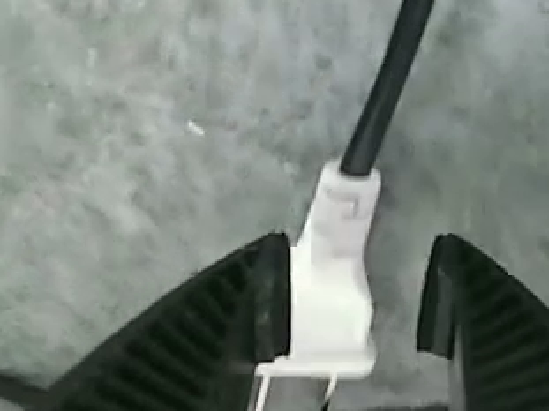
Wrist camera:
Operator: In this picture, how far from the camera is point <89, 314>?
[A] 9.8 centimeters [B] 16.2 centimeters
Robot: [B]
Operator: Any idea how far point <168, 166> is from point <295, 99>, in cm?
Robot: 2.6 centimeters
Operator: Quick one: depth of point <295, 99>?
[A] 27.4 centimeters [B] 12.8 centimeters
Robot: [B]
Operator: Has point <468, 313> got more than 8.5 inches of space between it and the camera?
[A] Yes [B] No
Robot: [B]
